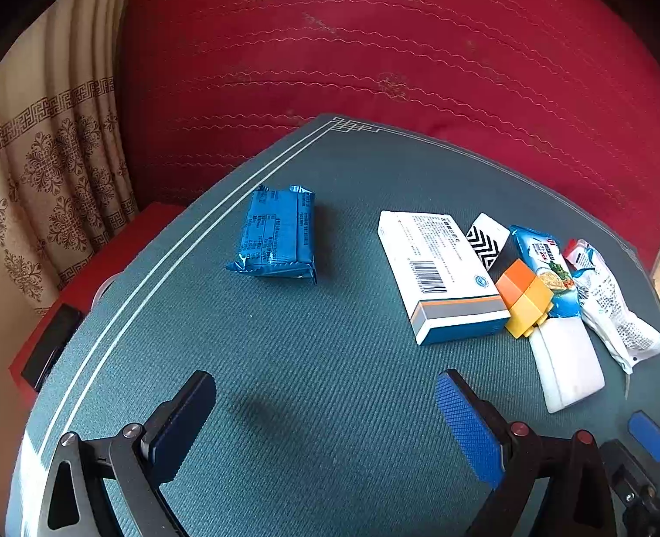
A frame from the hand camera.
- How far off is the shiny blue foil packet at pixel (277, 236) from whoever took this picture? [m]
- Somewhere near 0.166m.
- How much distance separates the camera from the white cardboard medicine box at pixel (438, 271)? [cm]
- 15.9cm, roughly.
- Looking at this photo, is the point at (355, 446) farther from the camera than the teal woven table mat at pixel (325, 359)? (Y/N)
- N
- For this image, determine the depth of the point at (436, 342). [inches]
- The point at (436, 342) sits about 5.8in away.
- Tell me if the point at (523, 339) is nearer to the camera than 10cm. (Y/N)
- N
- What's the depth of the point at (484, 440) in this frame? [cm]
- 6.2cm or so.
